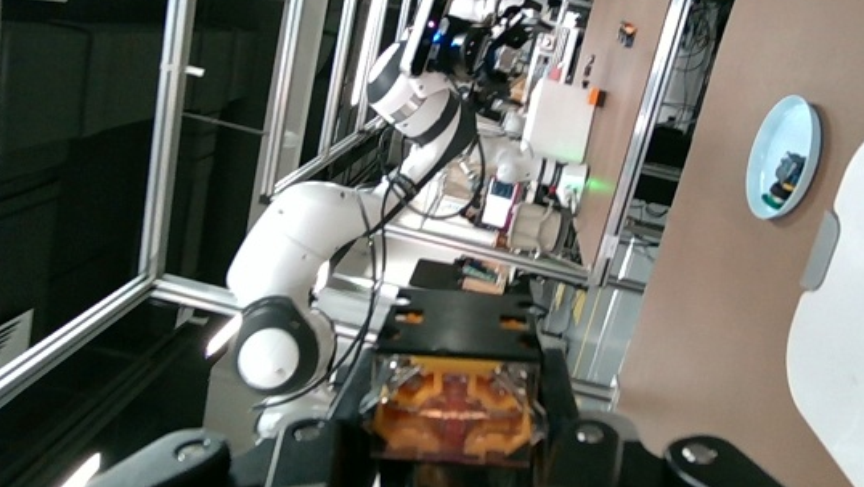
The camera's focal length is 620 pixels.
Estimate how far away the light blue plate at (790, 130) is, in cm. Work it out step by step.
Physical span: about 18.1 cm
Edge pixels: (760, 218), (806, 101)
Span in pixels = sqrt((806 - 760)^2 + (218 - 101)^2) = 126 px
Depth = focal length * physical span / span in pixels = 620 * 18.1 / 126 = 89.1 cm
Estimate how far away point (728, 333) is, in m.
0.969
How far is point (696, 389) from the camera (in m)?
1.035
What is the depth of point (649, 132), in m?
2.077
